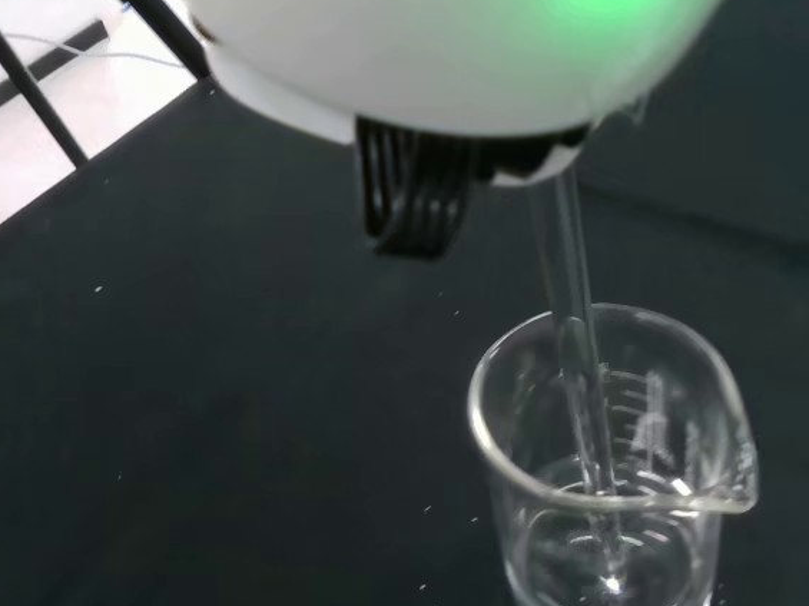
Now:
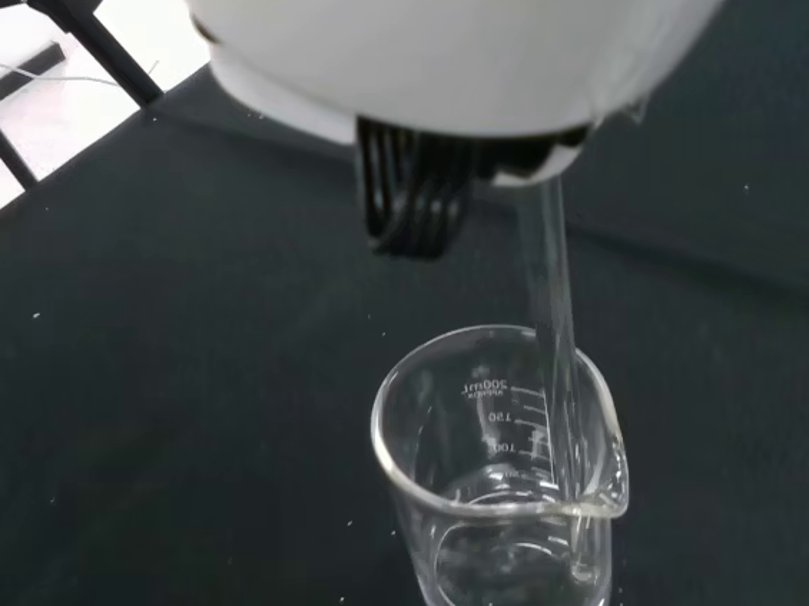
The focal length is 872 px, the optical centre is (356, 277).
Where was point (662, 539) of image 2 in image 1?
[765, 532]
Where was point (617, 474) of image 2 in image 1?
[741, 466]
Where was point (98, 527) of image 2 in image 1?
[167, 507]
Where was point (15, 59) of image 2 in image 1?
[60, 35]
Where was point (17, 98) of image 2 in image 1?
[64, 73]
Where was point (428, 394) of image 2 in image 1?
[525, 377]
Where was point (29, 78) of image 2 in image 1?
[74, 54]
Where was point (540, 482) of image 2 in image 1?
[638, 471]
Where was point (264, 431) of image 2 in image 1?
[335, 412]
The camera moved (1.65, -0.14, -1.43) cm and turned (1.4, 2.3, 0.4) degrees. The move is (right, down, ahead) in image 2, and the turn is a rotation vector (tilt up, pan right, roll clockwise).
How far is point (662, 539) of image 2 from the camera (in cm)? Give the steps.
Same point in image 1: (765, 532)
Lens distortion: small
Without the rotation = (765, 532) rotated by (-1.4, -2.3, -0.4) degrees = (728, 548)
Parallax in x = 728 - 662 = 66 px
Pixels from centre = 728 - 356 = 372 px
Depth = (focal length × move right - pixels from centre × move ahead) / parallax = (872 × 1.65 - 372 × (-1.43)) / 66 = (1438.8 - (-531.96)) / 66 = 1970.76 / 66 = 29.9 cm
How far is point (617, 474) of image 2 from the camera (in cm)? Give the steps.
Same point in image 1: (741, 466)
Lens distortion: small
Without the rotation = (741, 466) rotated by (-1.4, -2.3, -0.4) degrees = (703, 483)
Parallax in x = 703 - 617 = 86 px
Pixels from centre = 703 - 356 = 347 px
Depth = (focal length × move right - pixels from centre × move ahead) / parallax = (872 × 1.65 - 347 × (-1.43)) / 86 = (1438.8 - (-496.21)) / 86 = 1935.01 / 86 = 22.5 cm
